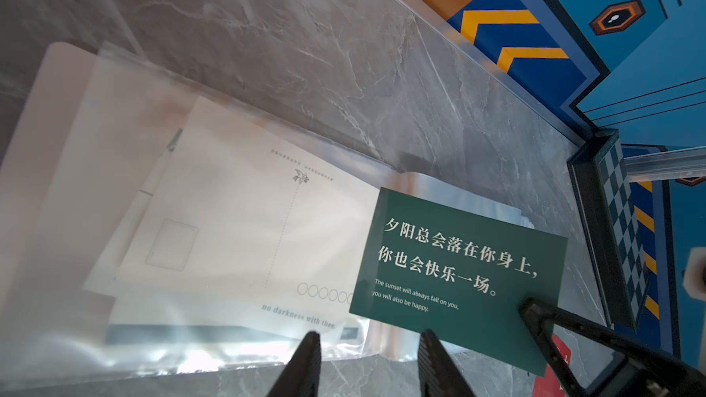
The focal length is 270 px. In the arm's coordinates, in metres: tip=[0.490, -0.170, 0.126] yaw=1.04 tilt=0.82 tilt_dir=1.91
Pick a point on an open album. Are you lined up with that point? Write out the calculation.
Open album: pixel (61, 166)
Where the gripper would land, going straight down: (293, 296)
Gap right in the image ~ -0.109 m
Gap up in the image ~ 0.067 m
Image right, in the arm's axes = (cos(yaw), sin(yaw)) = (cos(1.04), sin(1.04)) = (0.506, 0.862)
Image up, in the arm's axes = (-sin(yaw), cos(yaw)) = (-0.862, 0.506)
Move = gap right * image right + gap up * image up = -0.109 * (0.506, 0.862) + 0.067 * (-0.862, 0.506) = (-0.113, -0.060) m
Goal = tip + move = (0.490, -0.170) + (-0.113, -0.060) = (0.377, -0.230) m
Length of the move = sqrt((-0.113)**2 + (-0.060)**2) = 0.128 m
Lined up (within 0.02 m)? 0.128 >= 0.02, so no
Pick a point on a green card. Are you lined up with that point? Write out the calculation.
Green card: pixel (457, 278)
Where the gripper would land, going straight down: (293, 296)
Gap right in the image ~ 0.113 m
Gap up in the image ~ 0.004 m
Image right, in the arm's axes = (cos(yaw), sin(yaw)) = (cos(1.04), sin(1.04)) = (0.506, 0.862)
Image up, in the arm's axes = (-sin(yaw), cos(yaw)) = (-0.862, 0.506)
Move = gap right * image right + gap up * image up = 0.113 * (0.506, 0.862) + 0.004 * (-0.862, 0.506) = (0.054, 0.099) m
Goal = tip + move = (0.490, -0.170) + (0.054, 0.099) = (0.544, -0.071) m
Length of the move = sqrt(0.054**2 + 0.099**2) = 0.113 m
Lined up (within 0.02 m)? 0.113 >= 0.02, so no
